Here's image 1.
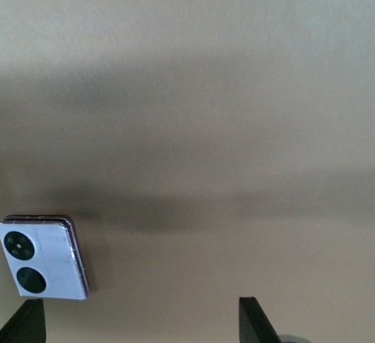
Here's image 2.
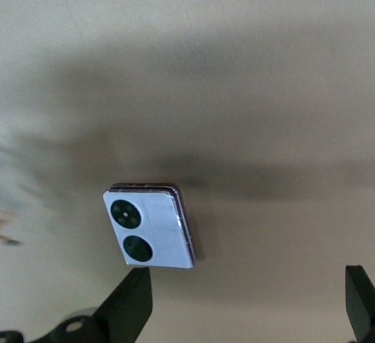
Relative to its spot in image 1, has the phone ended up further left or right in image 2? Right
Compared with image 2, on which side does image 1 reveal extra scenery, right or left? Right
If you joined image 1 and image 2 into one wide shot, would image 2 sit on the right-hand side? No
